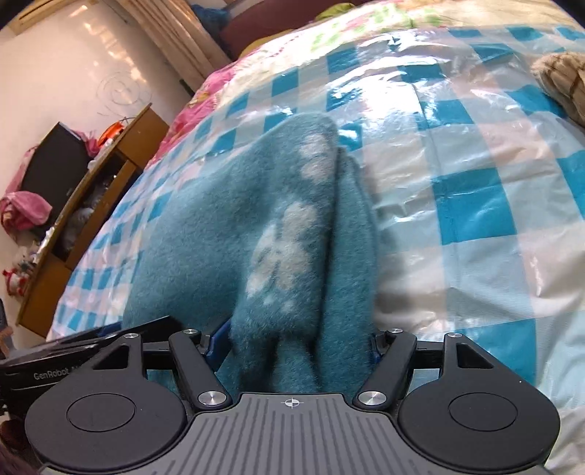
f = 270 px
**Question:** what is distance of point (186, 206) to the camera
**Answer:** Roughly 19.3 cm.

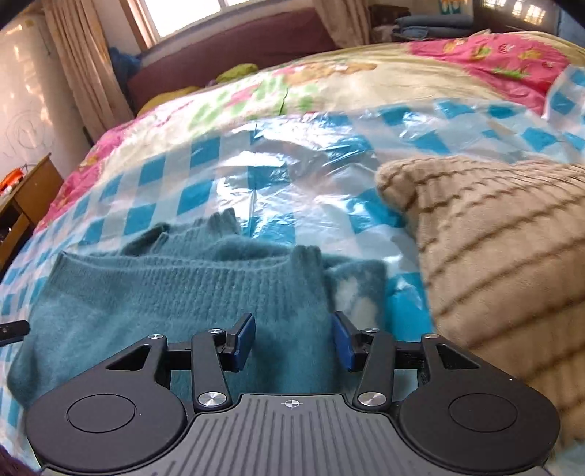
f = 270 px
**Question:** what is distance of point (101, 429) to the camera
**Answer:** Roughly 3.7 cm.

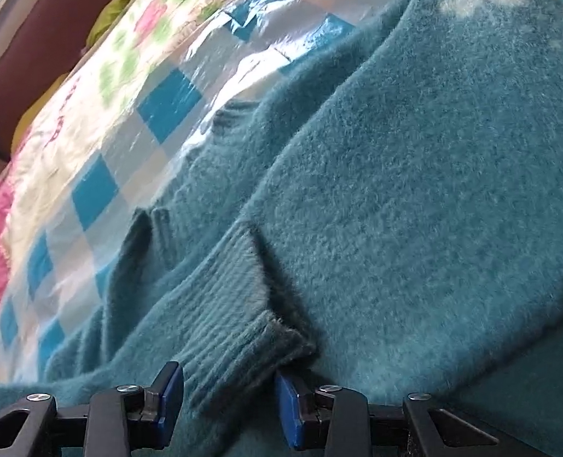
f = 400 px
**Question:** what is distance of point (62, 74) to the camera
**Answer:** Roughly 162.4 cm.

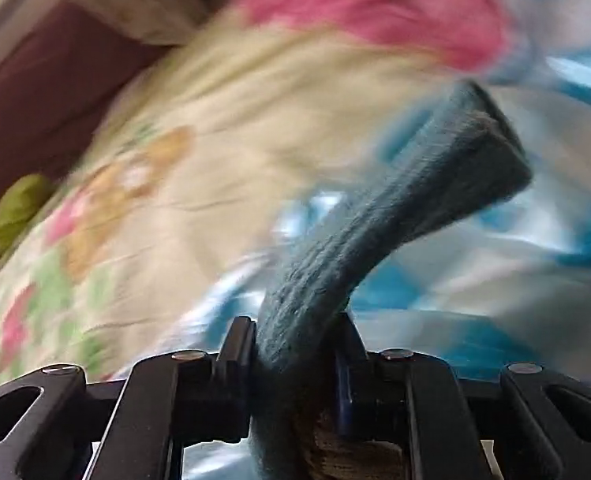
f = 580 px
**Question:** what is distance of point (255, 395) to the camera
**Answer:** Roughly 10.2 cm.

